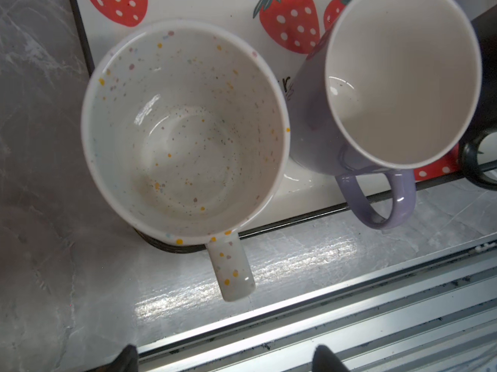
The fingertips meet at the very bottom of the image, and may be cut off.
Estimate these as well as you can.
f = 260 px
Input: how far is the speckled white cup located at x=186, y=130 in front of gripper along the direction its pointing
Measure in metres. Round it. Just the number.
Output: 0.14
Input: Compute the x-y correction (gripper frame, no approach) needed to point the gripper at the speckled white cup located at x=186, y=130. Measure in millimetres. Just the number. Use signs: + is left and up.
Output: [28, 55]
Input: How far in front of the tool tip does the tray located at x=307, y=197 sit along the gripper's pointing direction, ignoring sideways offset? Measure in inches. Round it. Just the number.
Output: 5
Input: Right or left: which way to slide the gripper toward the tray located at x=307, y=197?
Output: right
